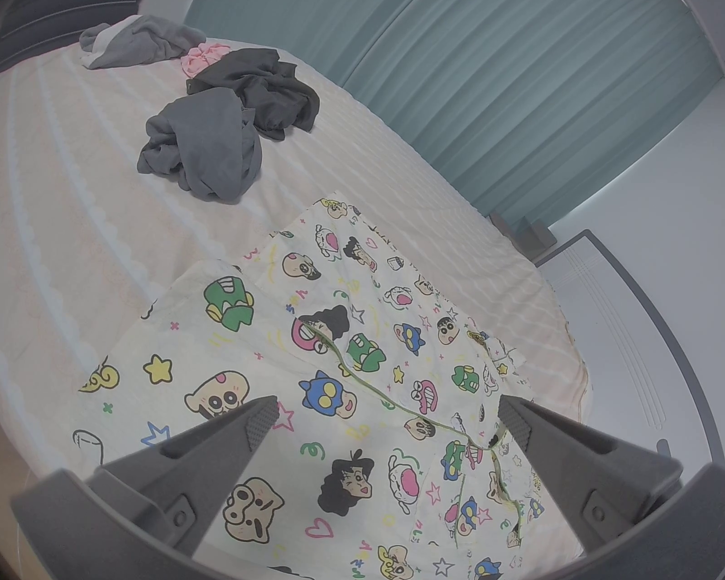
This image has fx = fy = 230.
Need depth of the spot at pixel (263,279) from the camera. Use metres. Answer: 0.231 m
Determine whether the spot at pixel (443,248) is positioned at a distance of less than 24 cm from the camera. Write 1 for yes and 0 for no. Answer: 0
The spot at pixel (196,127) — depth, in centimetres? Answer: 19.9 cm
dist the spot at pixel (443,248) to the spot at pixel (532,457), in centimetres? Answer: 54.3 cm
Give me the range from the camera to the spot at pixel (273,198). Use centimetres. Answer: 30.3 cm
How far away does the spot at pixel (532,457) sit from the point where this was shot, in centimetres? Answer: 5.6 cm
